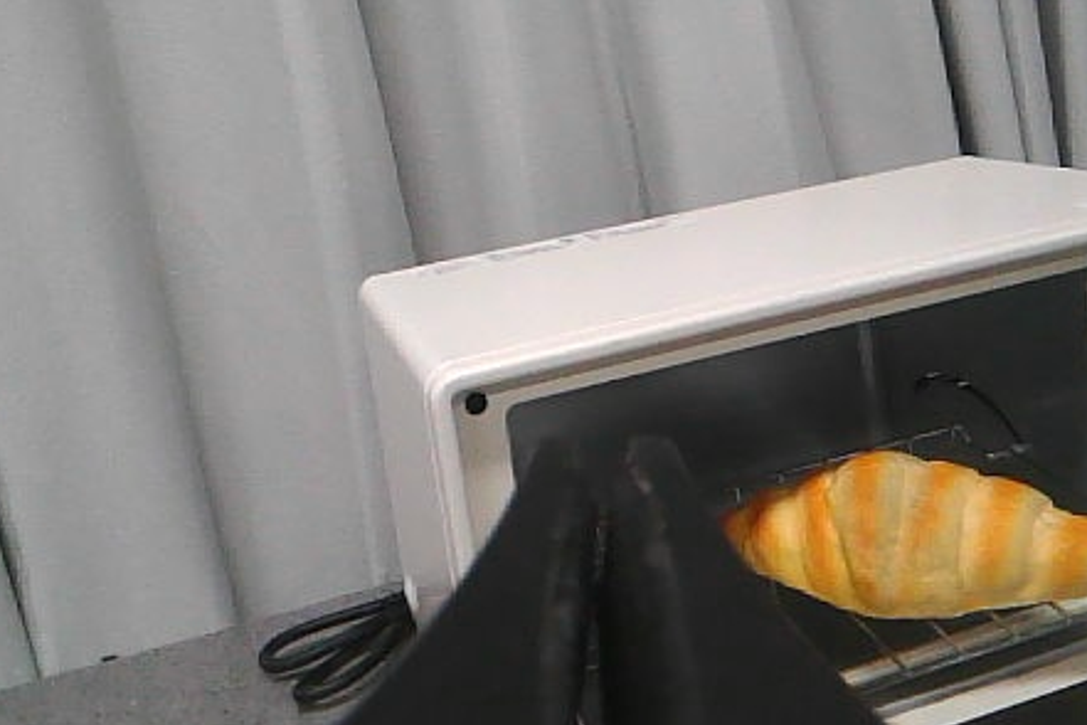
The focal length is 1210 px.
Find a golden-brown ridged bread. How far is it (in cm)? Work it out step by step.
Pixel: (886, 533)
Edge pixels: (926, 462), (926, 615)
Apparent size = 615 − 462 = 153 px
Real size ≈ 5.6 cm
Depth = focal length × real size / apparent size = 1210 × 5.6 / 153 = 44.3 cm
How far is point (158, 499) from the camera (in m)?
0.68
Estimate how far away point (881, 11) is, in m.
0.82
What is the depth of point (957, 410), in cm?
61.4
